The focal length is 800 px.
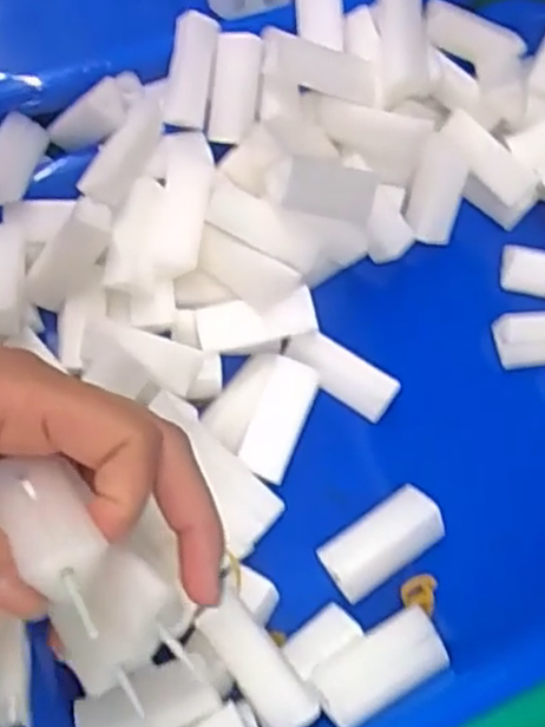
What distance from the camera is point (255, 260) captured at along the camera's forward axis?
1.011 feet

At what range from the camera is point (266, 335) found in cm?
31.2

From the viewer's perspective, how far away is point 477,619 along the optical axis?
315 millimetres

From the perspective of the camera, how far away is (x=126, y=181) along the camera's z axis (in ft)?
1.01

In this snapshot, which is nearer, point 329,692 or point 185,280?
point 329,692

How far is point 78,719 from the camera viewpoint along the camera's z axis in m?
0.27

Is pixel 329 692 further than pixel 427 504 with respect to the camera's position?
No

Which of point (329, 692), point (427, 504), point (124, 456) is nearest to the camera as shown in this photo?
point (124, 456)

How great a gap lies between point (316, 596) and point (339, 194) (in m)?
0.15

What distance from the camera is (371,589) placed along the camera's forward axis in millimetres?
311

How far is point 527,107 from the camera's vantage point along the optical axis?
0.35 metres

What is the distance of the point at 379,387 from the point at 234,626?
10.5cm

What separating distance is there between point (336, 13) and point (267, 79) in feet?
0.18

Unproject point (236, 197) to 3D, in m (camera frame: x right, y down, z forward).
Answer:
(-0.015, -0.066, 0.311)

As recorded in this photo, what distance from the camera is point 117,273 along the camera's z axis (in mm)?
303

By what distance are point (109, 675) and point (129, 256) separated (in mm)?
151

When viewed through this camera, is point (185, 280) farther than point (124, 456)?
Yes

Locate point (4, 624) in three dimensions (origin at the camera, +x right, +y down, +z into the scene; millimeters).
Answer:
(-68, 64, 203)

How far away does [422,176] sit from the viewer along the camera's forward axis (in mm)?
337

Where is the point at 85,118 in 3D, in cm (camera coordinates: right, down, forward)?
(-7.6, -10.0, 31.1)

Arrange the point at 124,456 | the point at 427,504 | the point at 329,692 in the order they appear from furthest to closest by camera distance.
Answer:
the point at 427,504 → the point at 329,692 → the point at 124,456

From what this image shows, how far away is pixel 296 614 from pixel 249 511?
0.04 meters

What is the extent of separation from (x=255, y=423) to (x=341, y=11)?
18.5cm
